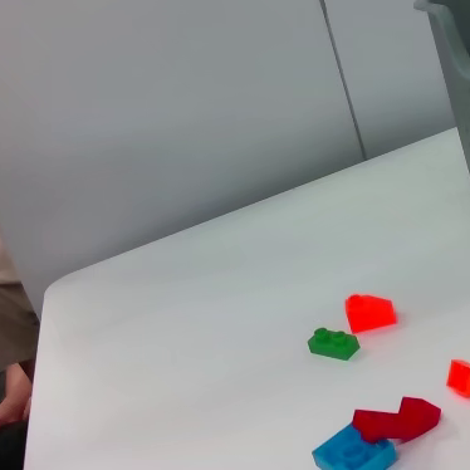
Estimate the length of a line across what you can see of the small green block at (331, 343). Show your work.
Actual size ~ 3.4 cm
Opposite edges: (311, 339), (358, 349)
Apparent size = sqrt((358 - 311)**2 + (349 - 339)**2) = 48 px
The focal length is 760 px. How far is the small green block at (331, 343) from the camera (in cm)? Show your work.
Depth = focal length * actual size / apparent size = 760 * 3.4 / 48 = 53.8 cm
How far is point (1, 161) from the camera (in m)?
0.769
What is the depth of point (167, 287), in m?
0.692
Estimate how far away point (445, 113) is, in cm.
89.6
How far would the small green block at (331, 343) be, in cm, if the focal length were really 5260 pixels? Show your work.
Depth = focal length * actual size / apparent size = 5260 * 3.4 / 48 = 372.6 cm
